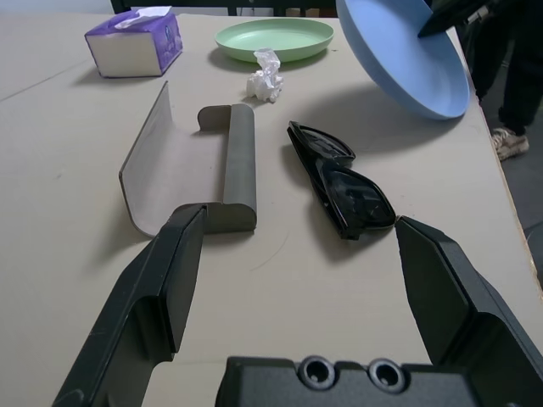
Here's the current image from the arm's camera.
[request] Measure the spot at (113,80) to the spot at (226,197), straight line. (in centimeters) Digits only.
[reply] 36.0
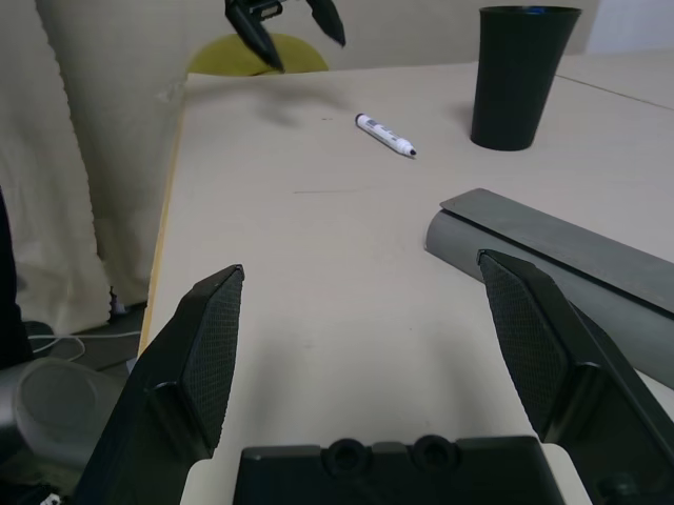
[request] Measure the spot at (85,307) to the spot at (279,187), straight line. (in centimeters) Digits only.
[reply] 100.6
